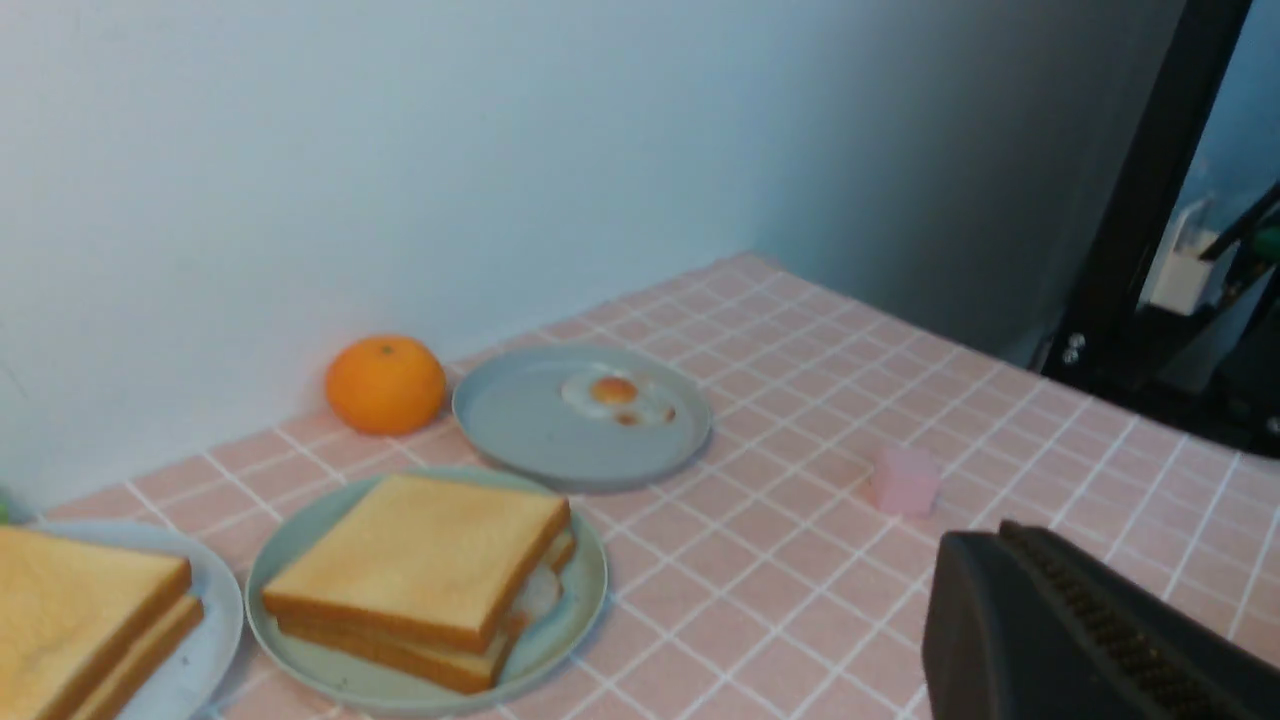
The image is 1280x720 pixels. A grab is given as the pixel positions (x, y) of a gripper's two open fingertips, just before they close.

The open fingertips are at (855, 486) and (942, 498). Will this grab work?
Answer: Yes

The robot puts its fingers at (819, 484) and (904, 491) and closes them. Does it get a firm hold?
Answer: No

